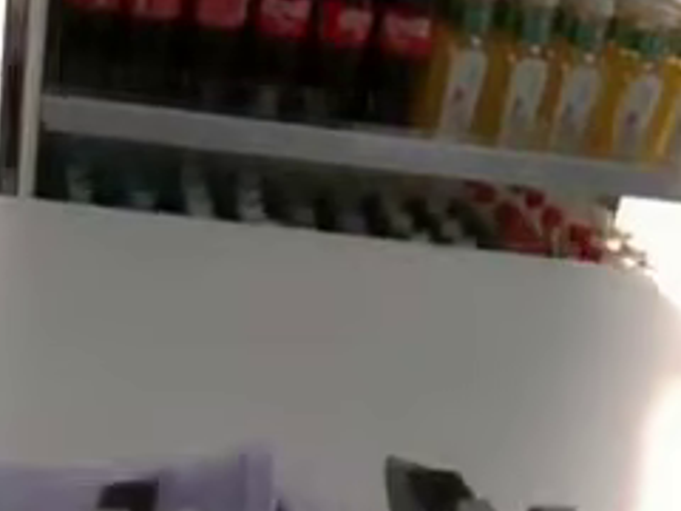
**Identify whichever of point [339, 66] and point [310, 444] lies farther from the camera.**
point [339, 66]

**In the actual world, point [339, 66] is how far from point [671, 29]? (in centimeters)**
40.1

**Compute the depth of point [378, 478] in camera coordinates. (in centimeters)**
34.6

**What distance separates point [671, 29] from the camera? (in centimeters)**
115.5

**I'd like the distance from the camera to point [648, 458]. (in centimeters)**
39.9

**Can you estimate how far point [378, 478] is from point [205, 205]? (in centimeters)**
85.6

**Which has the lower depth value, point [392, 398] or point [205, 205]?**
point [392, 398]

